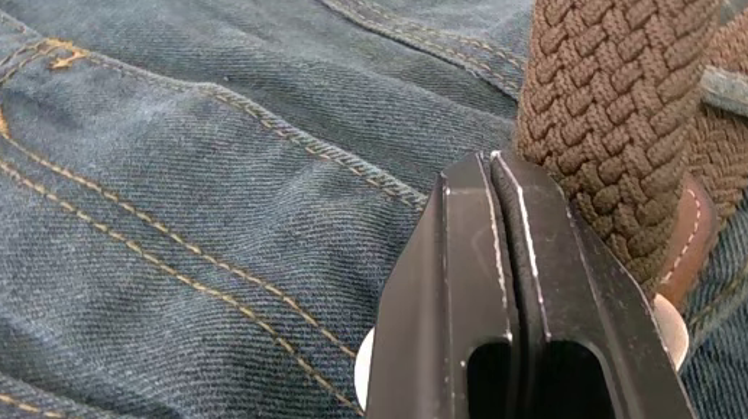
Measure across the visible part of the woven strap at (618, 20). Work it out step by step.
Real span ~ 2.4 cm
Edge pixels: (536, 2), (708, 40)
Apparent span = sqrt((708 - 536)**2 + (40 - 2)**2) = 176 px
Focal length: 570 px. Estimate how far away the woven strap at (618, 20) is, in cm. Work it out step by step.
Distance = focal length * real span / apparent span = 570 * 2.4 / 176 = 7.8 cm
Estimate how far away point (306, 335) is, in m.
0.097
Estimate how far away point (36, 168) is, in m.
0.119
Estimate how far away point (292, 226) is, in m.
0.111
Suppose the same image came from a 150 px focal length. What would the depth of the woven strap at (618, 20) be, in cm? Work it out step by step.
Distance = focal length * real span / apparent span = 150 * 2.4 / 176 = 2.0 cm
